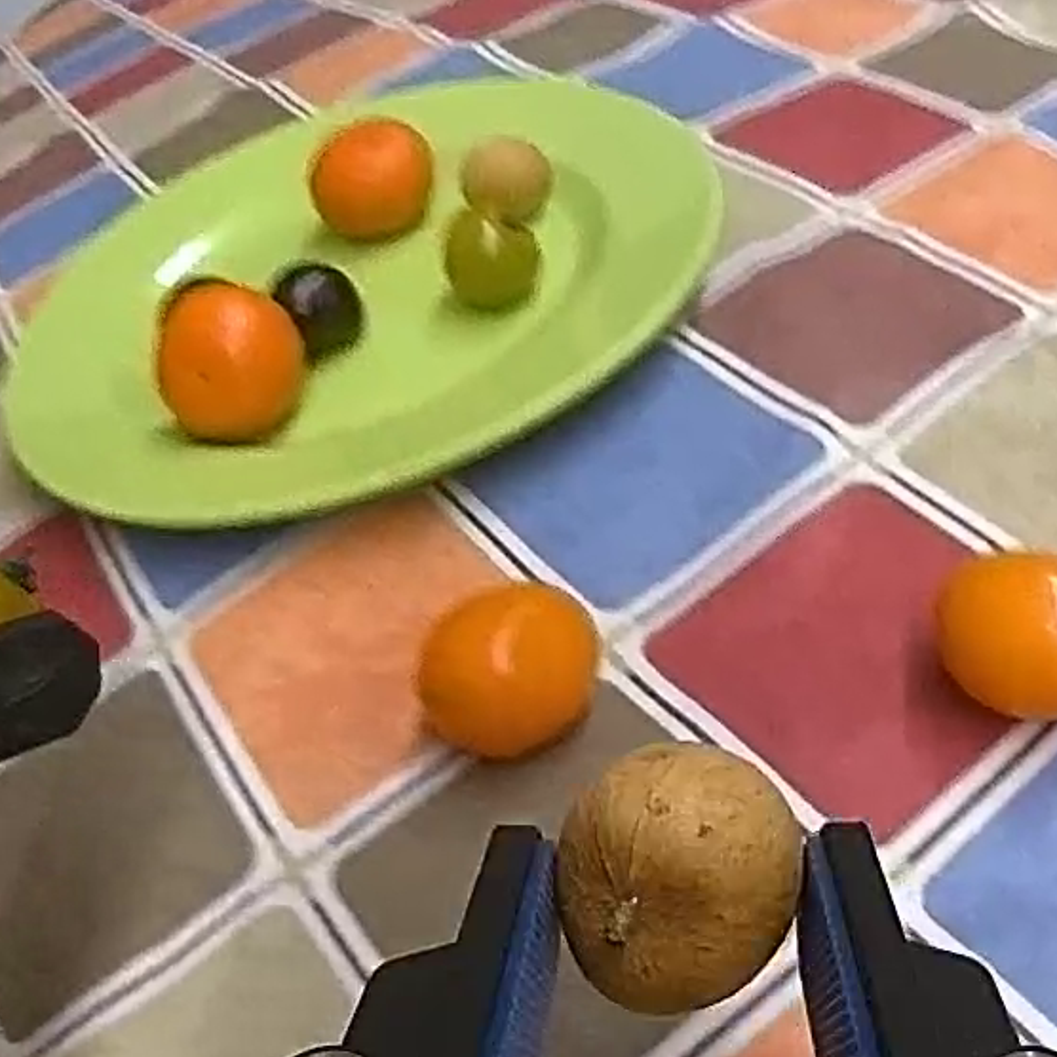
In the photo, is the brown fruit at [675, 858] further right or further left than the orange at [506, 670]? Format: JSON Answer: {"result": "right"}
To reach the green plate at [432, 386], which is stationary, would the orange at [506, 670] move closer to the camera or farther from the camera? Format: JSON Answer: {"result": "farther"}
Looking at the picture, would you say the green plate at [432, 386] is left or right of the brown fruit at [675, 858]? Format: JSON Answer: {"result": "left"}
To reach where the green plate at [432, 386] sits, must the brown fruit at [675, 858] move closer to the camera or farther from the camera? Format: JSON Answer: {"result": "farther"}
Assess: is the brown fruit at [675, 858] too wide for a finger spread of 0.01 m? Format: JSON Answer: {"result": true}
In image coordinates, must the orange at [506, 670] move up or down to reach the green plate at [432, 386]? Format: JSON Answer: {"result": "up"}
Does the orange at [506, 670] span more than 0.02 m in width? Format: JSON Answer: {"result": true}
